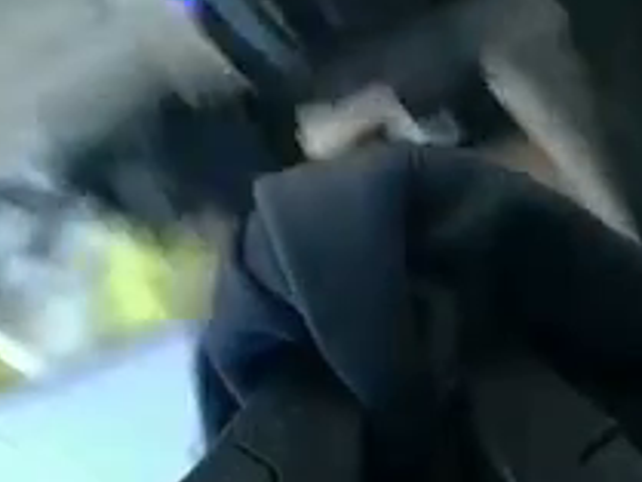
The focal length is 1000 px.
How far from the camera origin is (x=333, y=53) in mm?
230

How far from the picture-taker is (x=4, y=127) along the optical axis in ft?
2.321

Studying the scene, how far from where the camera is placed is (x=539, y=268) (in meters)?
0.098

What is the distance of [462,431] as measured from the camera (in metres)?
0.079

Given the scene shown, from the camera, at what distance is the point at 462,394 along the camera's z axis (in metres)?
0.085

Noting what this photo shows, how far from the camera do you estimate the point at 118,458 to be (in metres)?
0.529

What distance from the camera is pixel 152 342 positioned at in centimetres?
46.1

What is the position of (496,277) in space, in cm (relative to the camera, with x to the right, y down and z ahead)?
(1.7, 0.3, 9.8)

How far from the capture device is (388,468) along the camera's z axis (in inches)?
3.32

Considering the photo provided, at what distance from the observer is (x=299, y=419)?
79 millimetres
